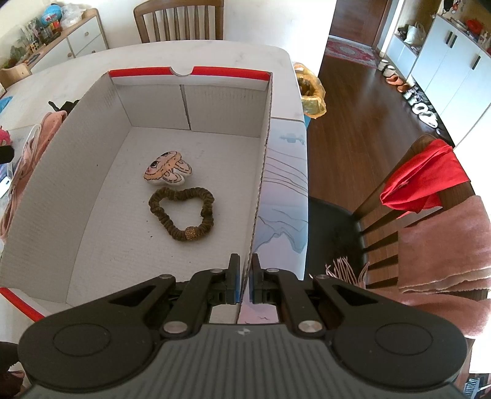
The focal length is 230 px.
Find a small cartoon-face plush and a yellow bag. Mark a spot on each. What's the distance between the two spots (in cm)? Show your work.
Small cartoon-face plush: at (167, 173), depth ≈ 24.4 cm
Yellow bag: at (310, 92), depth ≈ 113.4 cm
Gap in the image plane ≈ 75.4 cm
Depth gap = 113.4 - 24.4 = 89.0 cm
Straight-line distance = √(gap in the image plane² + depth gap²) = √(75.4² + 89.0²) = 116.6 cm
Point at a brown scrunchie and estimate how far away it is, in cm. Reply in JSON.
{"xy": [184, 212], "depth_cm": 25.6}
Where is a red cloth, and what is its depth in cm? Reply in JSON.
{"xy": [423, 175], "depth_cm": 33.9}
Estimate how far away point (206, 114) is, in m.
0.28
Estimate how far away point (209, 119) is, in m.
0.29
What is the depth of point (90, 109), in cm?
21.3
